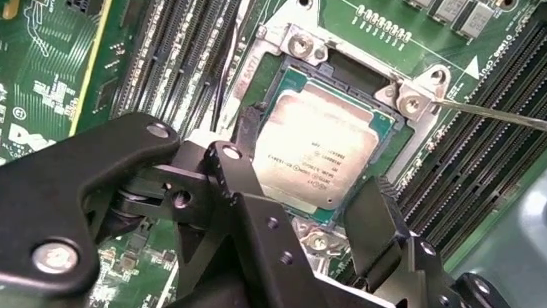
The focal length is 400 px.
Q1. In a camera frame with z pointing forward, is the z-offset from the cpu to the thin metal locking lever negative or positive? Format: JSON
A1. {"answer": "negative"}

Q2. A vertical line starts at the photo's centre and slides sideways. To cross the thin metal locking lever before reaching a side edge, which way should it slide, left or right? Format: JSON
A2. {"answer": "right"}

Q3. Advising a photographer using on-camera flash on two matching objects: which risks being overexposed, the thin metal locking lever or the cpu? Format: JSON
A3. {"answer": "the thin metal locking lever"}

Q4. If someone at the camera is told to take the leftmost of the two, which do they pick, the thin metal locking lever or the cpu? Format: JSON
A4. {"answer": "the cpu"}

